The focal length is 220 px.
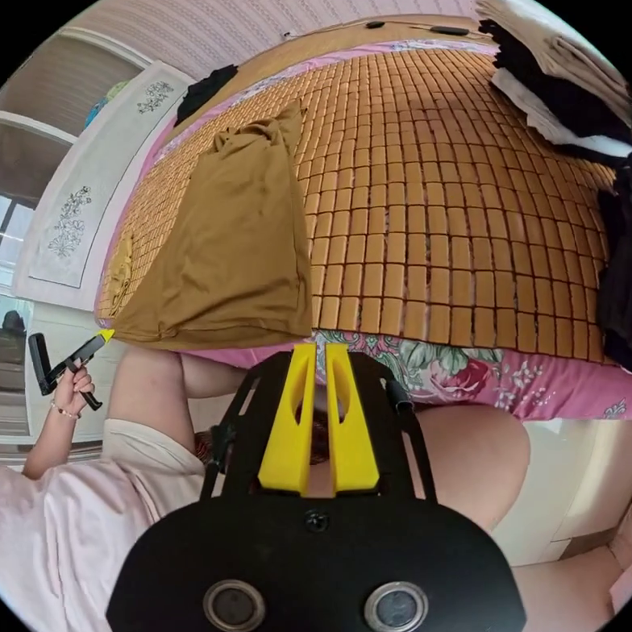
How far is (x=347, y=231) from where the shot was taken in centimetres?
27.6

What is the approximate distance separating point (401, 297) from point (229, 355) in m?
0.269

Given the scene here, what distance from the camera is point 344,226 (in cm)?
27.8

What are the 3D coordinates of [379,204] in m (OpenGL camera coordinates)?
(0.079, 0.143, -0.264)

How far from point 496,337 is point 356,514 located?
21.9cm

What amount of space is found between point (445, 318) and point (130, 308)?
1.975 ft

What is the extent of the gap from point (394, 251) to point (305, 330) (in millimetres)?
137

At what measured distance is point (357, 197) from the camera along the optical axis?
0.280 m

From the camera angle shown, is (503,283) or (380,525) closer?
(380,525)

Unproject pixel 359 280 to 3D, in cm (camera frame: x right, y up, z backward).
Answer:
(5.0, 4.1, -25.4)

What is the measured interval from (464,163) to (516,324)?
0.707ft

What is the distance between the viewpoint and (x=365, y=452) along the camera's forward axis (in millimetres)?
60

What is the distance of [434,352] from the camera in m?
0.206

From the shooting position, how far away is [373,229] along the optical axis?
0.260 meters

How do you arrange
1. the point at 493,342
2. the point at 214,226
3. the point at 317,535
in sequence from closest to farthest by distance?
the point at 317,535
the point at 493,342
the point at 214,226

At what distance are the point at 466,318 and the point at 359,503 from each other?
212mm

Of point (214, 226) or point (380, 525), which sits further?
point (214, 226)

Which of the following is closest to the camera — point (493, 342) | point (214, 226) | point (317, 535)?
point (317, 535)

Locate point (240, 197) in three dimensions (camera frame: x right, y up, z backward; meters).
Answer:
(-0.120, 0.193, -0.328)

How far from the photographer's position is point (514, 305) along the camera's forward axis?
0.571 ft

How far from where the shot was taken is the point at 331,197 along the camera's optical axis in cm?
29.9

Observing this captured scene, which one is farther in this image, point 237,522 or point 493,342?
point 493,342

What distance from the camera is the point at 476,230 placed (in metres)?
0.205
